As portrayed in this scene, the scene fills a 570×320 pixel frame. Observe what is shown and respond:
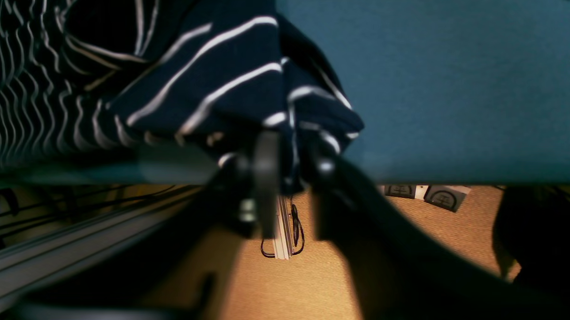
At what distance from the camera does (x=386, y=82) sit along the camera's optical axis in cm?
15.3

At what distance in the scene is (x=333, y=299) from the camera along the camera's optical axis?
100.9 centimetres

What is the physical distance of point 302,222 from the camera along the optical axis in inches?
40.06

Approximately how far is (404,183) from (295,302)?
109.1 cm

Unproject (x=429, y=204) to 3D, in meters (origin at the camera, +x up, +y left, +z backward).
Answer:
(-0.146, -0.478, -0.839)

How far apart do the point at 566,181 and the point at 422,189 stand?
78.3cm

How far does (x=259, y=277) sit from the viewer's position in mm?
1138

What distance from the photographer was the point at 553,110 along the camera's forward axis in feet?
0.41

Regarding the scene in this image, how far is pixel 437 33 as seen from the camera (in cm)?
14.0

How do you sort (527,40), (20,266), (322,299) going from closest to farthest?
1. (527,40)
2. (20,266)
3. (322,299)

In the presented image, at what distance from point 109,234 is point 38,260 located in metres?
0.09

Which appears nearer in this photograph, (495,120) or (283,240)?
(495,120)

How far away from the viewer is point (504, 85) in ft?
0.43

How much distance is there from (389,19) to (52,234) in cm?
49.9

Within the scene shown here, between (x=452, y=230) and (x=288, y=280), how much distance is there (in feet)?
2.15

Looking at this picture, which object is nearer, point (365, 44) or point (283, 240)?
point (365, 44)

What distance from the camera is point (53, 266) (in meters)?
0.35

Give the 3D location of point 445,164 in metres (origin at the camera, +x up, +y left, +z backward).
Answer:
(-0.002, -0.094, -0.148)

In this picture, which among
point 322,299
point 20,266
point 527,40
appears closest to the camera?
point 527,40

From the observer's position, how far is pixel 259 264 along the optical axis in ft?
3.71

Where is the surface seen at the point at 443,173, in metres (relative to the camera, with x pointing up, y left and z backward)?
(-0.008, -0.094, -0.149)

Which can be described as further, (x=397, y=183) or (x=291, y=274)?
(x=291, y=274)

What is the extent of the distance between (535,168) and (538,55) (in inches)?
2.28
